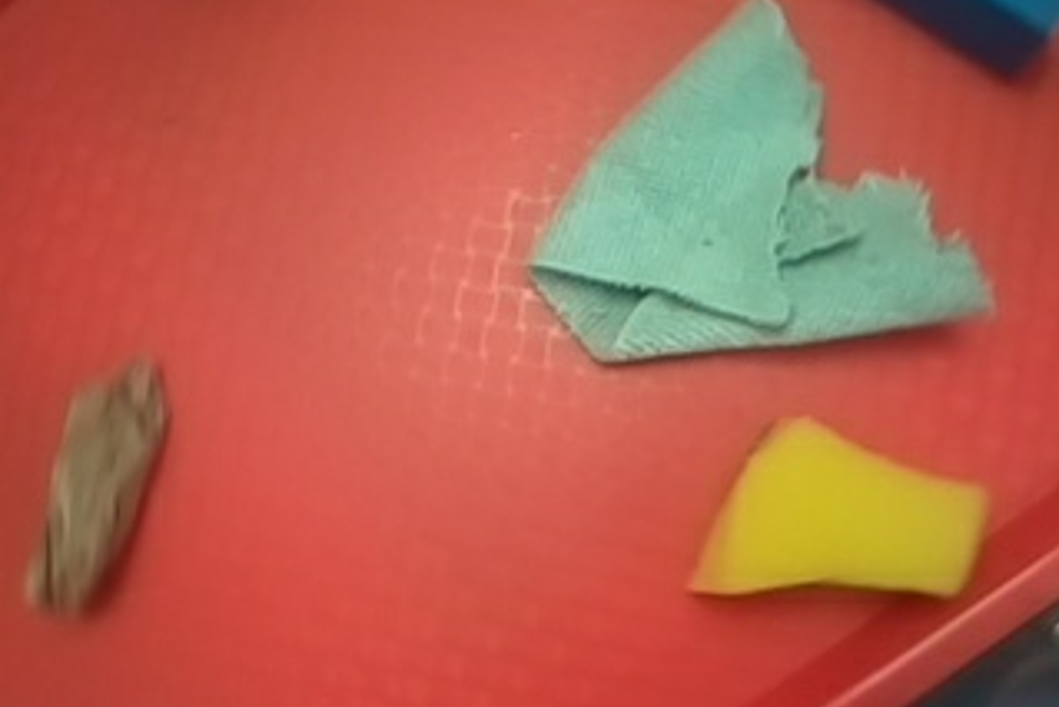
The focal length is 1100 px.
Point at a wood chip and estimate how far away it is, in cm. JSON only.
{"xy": [121, 416], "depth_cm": 26.3}
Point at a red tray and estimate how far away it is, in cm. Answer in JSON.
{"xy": [400, 658], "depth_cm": 26.9}
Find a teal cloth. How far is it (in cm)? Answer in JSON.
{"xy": [702, 237], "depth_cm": 25.9}
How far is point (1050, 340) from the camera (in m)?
0.266
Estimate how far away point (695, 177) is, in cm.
25.9
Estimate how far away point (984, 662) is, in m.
0.250
